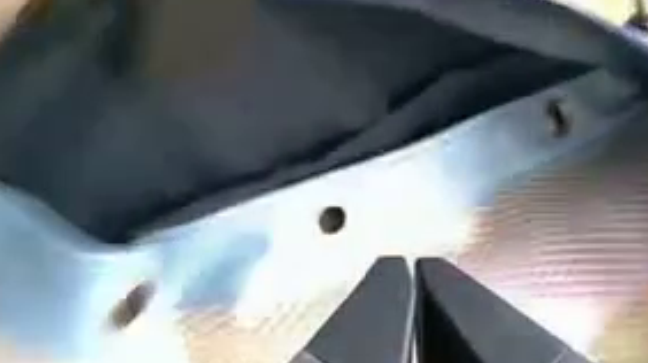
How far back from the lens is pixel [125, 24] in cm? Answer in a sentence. It's roughly 13.4 cm from the lens.
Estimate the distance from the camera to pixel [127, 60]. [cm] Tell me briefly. Estimated at 13.8 cm.
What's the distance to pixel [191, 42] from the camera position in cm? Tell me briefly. Estimated at 14.0 cm.
